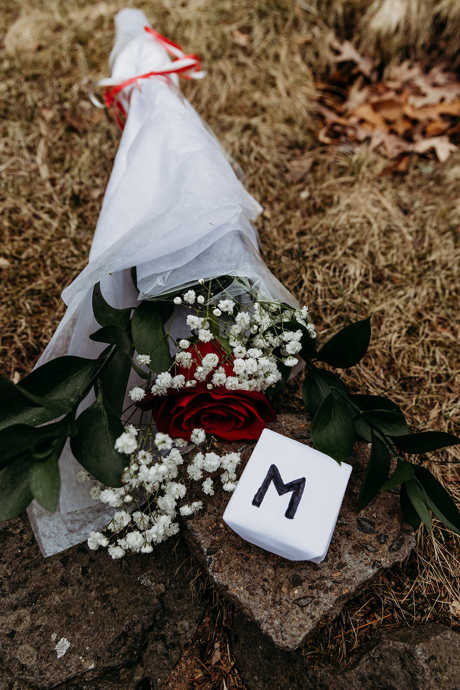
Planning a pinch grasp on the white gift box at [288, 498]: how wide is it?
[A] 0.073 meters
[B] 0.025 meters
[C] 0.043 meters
[A] 0.073 meters

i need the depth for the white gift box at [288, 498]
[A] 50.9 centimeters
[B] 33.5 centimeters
[B] 33.5 centimeters

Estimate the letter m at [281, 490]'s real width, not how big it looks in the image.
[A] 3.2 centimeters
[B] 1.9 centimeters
[A] 3.2 centimeters

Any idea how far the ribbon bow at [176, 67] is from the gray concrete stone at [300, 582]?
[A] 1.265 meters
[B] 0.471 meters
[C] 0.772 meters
[B] 0.471 meters

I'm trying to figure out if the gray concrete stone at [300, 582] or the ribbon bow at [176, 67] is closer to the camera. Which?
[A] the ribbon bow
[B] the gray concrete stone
[B] the gray concrete stone

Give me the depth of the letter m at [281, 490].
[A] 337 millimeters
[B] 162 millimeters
[A] 337 millimeters

